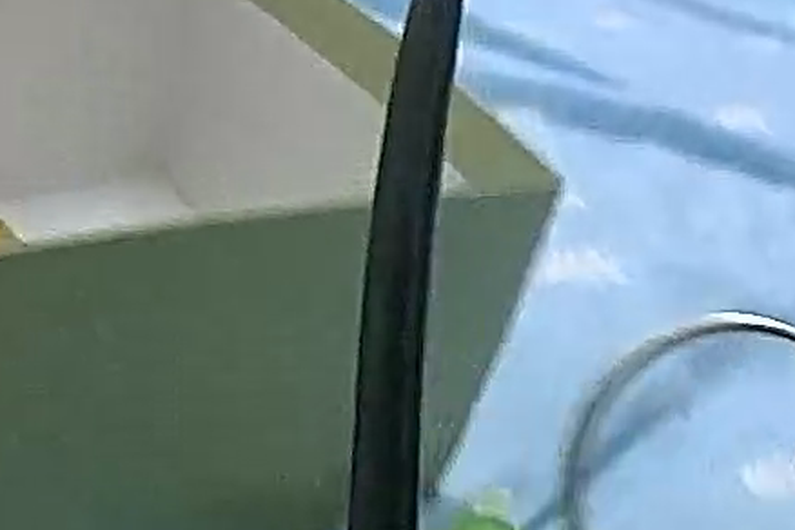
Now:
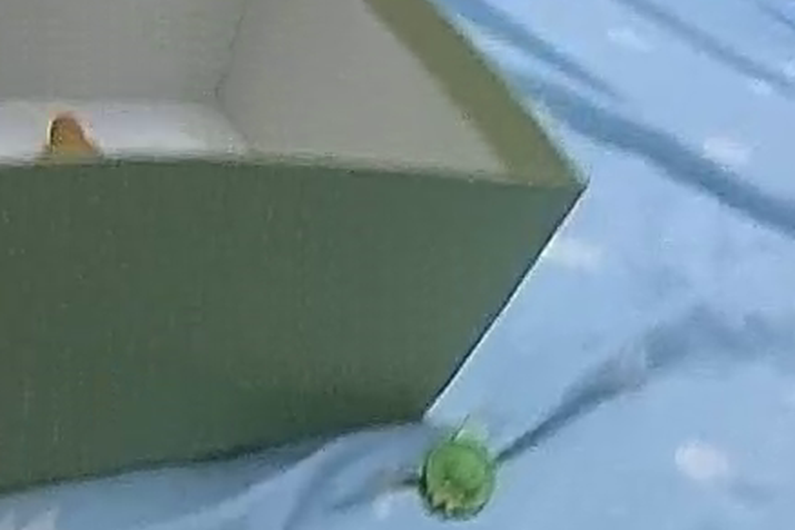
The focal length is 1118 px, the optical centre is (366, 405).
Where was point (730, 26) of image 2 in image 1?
out of view
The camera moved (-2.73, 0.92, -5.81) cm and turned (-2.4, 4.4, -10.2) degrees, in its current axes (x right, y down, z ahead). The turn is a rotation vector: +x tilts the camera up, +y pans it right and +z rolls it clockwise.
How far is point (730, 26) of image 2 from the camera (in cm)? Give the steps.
Match in image 1: out of view, so can't triangulate
Depth ≈ 83.2 cm
